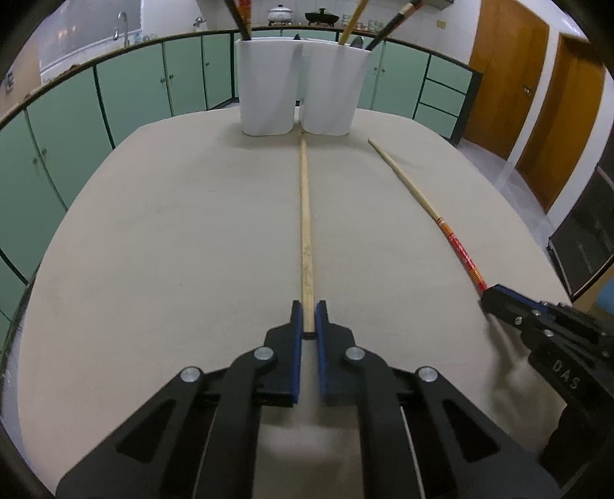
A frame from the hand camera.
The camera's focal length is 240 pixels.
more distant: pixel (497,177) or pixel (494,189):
pixel (497,177)
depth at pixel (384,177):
8.7 inches
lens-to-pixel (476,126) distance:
70.8 inches
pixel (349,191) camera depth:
7.9 inches
